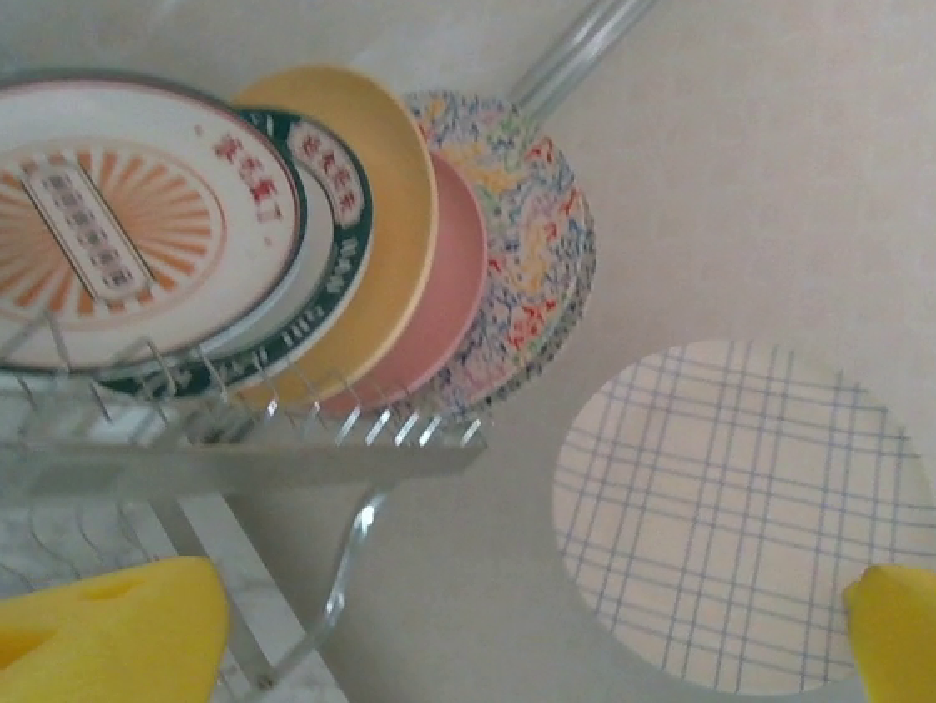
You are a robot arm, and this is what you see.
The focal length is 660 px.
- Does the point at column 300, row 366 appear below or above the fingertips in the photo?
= above
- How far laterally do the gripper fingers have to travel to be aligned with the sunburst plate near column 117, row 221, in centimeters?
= left: 19.9
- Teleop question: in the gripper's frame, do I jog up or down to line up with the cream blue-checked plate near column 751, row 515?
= down
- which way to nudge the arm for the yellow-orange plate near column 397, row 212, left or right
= left
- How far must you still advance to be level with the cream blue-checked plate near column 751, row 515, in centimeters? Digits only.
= 27.6
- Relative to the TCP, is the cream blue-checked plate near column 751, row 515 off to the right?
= yes
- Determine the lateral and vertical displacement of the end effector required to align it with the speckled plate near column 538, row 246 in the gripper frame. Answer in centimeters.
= left: 0.3 / down: 5.9
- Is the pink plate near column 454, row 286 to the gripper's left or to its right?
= left
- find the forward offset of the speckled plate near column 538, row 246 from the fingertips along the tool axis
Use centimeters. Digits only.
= 36.5
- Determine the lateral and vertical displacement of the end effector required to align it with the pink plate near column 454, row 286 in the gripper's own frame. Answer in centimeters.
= left: 5.5 / down: 7.1
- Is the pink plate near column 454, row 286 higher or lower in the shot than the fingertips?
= higher
